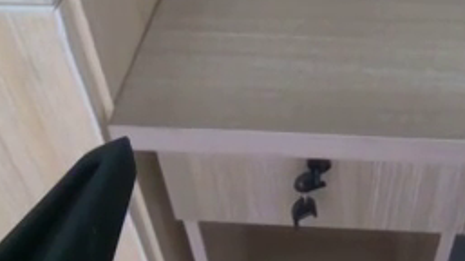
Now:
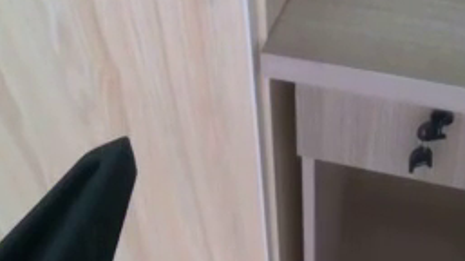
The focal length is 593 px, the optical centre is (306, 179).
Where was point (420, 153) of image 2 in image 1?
[302, 204]
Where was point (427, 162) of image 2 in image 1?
[312, 211]
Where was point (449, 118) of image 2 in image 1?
[326, 165]
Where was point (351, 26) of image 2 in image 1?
[207, 78]
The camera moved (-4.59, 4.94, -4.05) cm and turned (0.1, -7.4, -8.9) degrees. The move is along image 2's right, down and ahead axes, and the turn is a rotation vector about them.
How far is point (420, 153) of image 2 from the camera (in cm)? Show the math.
In image 1: (302, 204)
Lens distortion: small
Without the rotation = (302, 204) rotated by (-0.1, 7.4, 8.9) degrees = (375, 210)
Disparity in y = 210 − 153 = 57 px
Pixels from centre = 210 − 179 = 31 px
Depth = (focal length × move down − pixels from centre × move ahead) ÷ disparity = (593 × 4.94 − 31 × (-4.05)) ÷ 57 = (2929.42 − (-125.55)) ÷ 57 = 3054.97 ÷ 57 = 53.6 cm
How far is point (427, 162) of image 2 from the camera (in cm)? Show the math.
In image 1: (312, 211)
Lens distortion: small
Without the rotation = (312, 211) rotated by (-0.1, 7.4, 8.9) degrees = (384, 219)
Disparity in y = 219 − 162 = 57 px
Pixels from centre = 219 − 179 = 40 px
Depth = (focal length × move down − pixels from centre × move ahead) ÷ disparity = (593 × 4.94 − 40 × (-4.05)) ÷ 57 = (2929.42 − (-162)) ÷ 57 = 3091.42 ÷ 57 = 54.2 cm
